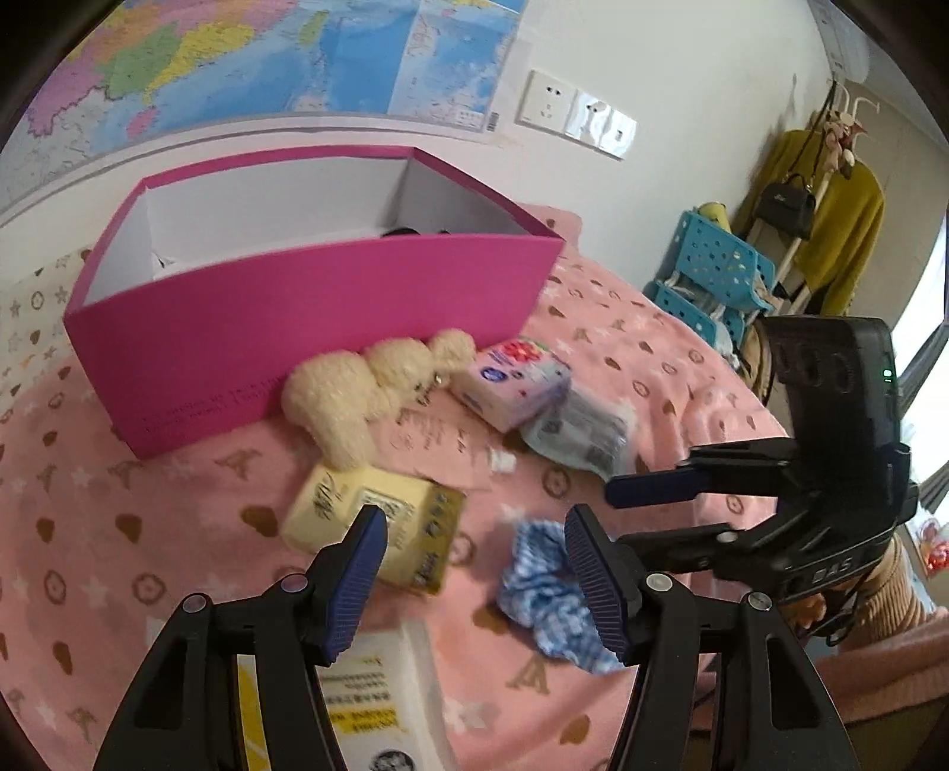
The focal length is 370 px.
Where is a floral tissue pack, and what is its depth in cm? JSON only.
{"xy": [510, 380], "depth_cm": 22.6}
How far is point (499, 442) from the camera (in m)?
0.227
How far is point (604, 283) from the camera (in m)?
0.466
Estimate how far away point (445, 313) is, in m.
0.216
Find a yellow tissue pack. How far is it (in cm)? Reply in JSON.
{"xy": [412, 536], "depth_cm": 14.8}
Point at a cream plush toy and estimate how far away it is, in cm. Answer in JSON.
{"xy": [368, 385], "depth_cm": 16.6}
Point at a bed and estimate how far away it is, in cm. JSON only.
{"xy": [196, 493], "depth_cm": 14.7}
